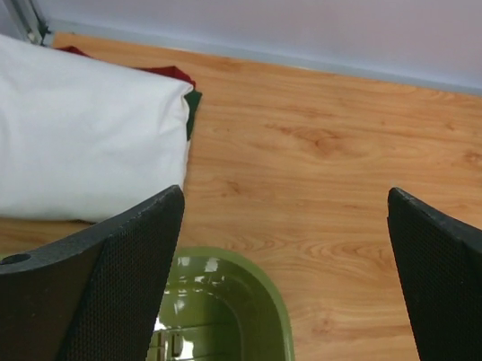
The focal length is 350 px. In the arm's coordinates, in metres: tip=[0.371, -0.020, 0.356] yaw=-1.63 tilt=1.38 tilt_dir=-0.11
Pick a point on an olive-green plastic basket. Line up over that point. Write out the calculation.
Olive-green plastic basket: pixel (264, 302)
Spot straight below the gripper: (226, 284)
Gap right in the image ≈ 0.031 m
Gap up in the image ≈ -0.019 m
Image right, in the arm's axes = (cos(yaw), sin(yaw)) = (cos(-1.63), sin(-1.63)) = (-0.059, -0.998)
Image up, in the arm's axes = (-sin(yaw), cos(yaw)) = (0.998, -0.059)
Move = gap right · image right + gap up · image up = 0.031 · (-0.059, -0.998) + (-0.019) · (0.998, -0.059) = (-0.021, -0.030) m
New position = tip + move = (0.371, -0.020) + (-0.021, -0.030) = (0.350, -0.050) m
Distance to move = √((-0.021)² + (-0.030)²) = 0.037 m
Already lined up (within 0.02 m)? 0.037 ≥ 0.02, so no
